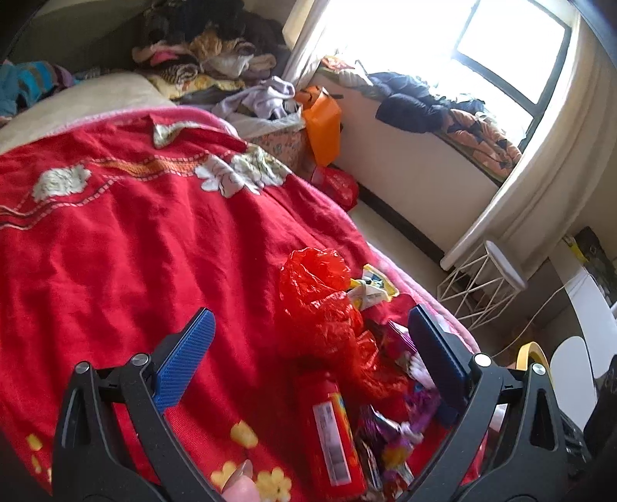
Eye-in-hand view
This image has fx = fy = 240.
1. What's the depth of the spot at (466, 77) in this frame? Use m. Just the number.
1.24
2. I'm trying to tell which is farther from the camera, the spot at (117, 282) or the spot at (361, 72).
spot at (361, 72)
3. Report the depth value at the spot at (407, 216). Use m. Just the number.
1.40
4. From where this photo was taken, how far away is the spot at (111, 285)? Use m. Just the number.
0.13
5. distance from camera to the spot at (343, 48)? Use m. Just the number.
1.38
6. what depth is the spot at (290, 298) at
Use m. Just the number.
0.14
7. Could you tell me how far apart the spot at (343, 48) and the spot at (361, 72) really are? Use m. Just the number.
0.37
